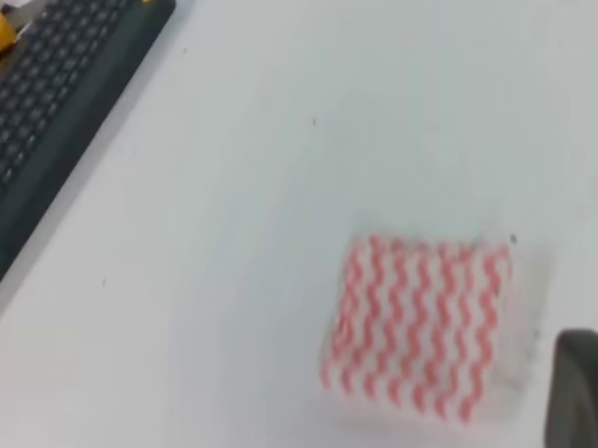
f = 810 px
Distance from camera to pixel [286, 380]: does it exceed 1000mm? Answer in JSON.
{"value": false}
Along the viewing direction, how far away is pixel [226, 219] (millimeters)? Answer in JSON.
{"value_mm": 568}
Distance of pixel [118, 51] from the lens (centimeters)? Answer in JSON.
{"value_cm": 66.4}
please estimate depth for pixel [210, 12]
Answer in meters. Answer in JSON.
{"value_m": 0.684}
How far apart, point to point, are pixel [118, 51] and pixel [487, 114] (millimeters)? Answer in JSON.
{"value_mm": 305}
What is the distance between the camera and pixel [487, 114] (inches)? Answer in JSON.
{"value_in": 21.5}
